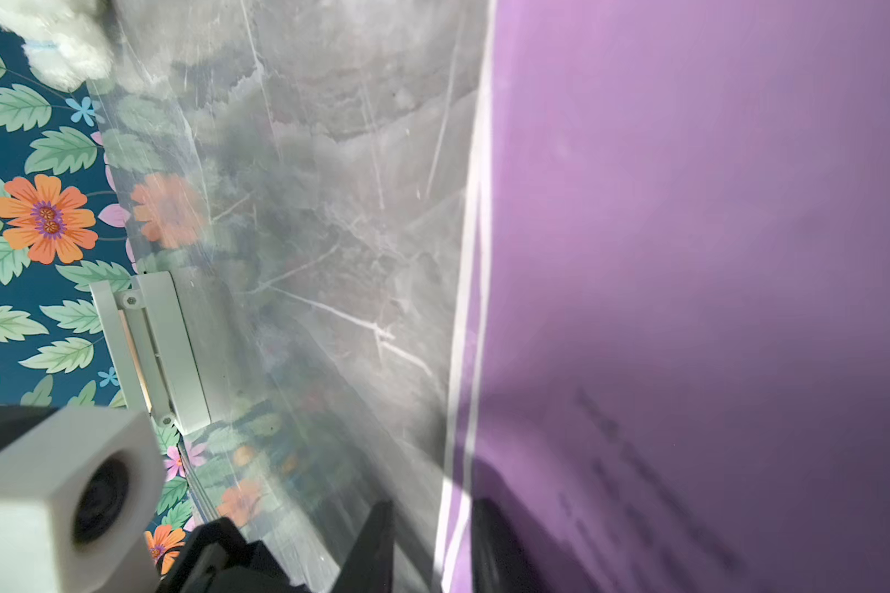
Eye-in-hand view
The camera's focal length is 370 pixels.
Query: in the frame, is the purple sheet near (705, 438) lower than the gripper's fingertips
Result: no
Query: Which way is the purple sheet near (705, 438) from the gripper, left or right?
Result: right
